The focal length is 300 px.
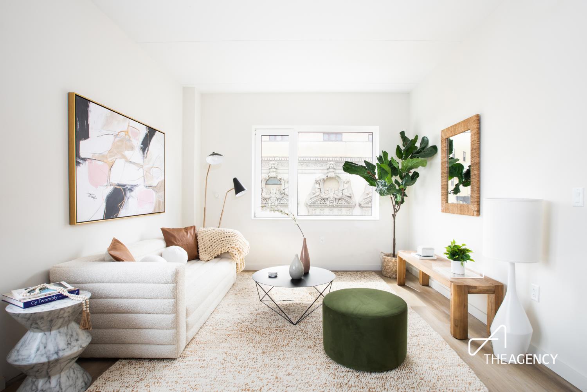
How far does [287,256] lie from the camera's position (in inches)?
173

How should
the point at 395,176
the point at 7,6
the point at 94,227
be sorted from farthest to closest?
the point at 395,176
the point at 94,227
the point at 7,6

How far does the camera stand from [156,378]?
180 centimetres

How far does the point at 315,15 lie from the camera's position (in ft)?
8.29

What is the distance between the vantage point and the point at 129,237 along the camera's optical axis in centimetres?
296

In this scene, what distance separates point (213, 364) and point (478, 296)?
7.71ft

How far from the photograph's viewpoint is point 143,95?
3.18m

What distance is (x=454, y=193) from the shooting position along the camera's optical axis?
121 inches

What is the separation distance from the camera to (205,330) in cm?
244

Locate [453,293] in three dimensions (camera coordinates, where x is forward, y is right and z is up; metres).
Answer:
(2.27, 1.23, -0.75)

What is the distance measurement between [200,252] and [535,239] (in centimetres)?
304

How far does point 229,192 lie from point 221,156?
66 centimetres

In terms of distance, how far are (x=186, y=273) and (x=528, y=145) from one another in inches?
117

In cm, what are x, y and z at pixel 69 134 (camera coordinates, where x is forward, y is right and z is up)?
(218, -165, 45)

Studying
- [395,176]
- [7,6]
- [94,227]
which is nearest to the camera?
[7,6]

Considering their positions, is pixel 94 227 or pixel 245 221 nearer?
pixel 94 227

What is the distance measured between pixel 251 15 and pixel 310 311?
272cm

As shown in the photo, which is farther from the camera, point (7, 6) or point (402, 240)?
point (402, 240)

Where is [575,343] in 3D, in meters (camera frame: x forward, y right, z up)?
(1.74, 1.66, -0.87)

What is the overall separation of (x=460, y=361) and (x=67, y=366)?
94.3 inches

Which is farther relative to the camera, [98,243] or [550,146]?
[98,243]

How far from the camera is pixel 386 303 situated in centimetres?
199

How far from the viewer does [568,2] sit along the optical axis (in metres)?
1.79
